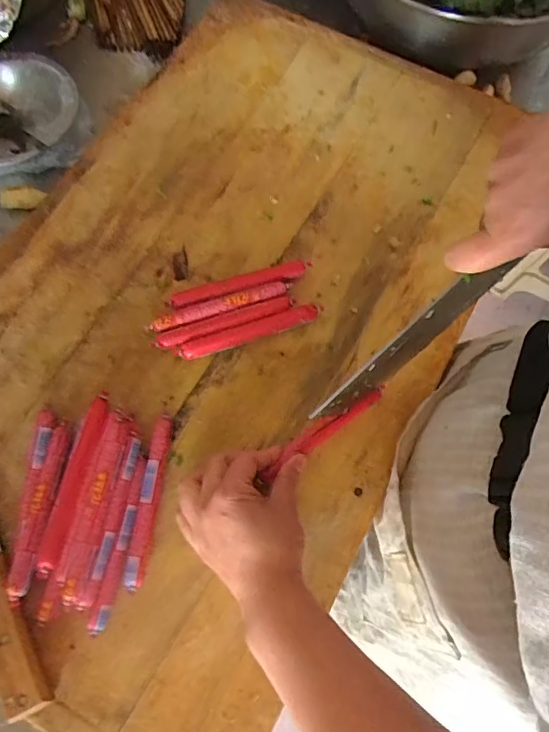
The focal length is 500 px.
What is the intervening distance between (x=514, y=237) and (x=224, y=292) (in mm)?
267

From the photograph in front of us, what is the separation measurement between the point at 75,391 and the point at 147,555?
165 millimetres

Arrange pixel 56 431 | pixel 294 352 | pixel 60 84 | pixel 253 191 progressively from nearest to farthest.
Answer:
pixel 56 431
pixel 294 352
pixel 253 191
pixel 60 84

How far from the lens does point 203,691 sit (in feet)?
1.230

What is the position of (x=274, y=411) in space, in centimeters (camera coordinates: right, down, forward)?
(0.0, 4.2, 46.6)

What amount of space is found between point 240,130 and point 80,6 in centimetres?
34.6

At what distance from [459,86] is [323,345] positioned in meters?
0.376

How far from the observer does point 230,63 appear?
0.617 meters

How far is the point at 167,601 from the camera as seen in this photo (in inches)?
15.77

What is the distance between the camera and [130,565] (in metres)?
0.398

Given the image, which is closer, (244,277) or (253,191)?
(244,277)

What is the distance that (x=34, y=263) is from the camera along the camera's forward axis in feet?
1.654

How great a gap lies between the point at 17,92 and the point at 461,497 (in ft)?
2.249

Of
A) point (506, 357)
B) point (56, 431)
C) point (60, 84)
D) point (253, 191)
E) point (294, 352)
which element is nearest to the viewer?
point (506, 357)

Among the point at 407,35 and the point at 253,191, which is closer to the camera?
the point at 253,191

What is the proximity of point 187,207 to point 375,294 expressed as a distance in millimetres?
220

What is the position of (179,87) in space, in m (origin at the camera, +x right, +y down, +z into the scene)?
(-0.114, -0.334, 0.602)

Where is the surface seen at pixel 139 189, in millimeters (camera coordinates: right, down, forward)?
(-146, -191, 543)

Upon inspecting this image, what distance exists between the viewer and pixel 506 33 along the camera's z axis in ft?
1.911

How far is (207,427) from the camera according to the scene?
0.456 m

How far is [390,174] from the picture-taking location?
56.5cm

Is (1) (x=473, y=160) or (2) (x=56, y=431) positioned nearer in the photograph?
(2) (x=56, y=431)

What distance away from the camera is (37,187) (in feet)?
1.919
